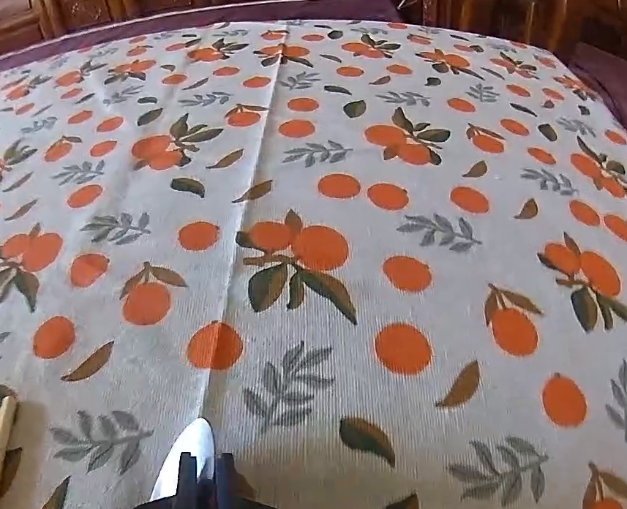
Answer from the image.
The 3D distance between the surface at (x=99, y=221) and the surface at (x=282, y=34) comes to 298 millimetres.
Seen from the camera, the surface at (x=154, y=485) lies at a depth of 120 millimetres.
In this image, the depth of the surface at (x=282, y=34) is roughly 412 millimetres.
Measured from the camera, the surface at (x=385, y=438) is 135 millimetres away.
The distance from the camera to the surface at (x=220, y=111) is 290 millimetres.
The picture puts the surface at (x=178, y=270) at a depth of 186 millimetres.
